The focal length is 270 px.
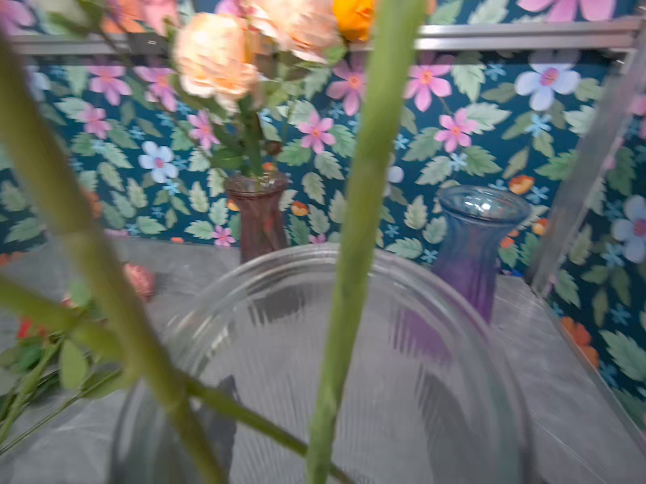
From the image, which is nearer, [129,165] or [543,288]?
[543,288]

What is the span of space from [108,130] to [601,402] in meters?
0.972

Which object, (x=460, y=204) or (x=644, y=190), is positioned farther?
(x=644, y=190)

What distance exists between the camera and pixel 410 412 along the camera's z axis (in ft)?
0.411

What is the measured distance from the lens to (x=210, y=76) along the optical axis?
0.209 meters

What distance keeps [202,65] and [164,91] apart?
43.9 cm

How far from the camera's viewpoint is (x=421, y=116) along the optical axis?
0.484 m

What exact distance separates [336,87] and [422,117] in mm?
164

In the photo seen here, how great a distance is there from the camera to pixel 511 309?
47.4 centimetres

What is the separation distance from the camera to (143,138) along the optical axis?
0.605m

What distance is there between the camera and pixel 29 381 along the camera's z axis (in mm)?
368

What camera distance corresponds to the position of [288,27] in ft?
0.668

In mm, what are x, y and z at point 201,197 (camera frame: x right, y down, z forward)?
(-288, -102, 648)

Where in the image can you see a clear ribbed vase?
(300,256)

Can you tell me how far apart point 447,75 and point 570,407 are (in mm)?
481

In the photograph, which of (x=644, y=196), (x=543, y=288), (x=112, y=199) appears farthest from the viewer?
(x=112, y=199)

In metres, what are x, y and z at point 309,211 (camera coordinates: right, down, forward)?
(-0.029, -0.066, 0.615)

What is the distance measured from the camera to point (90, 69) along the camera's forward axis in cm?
54.8
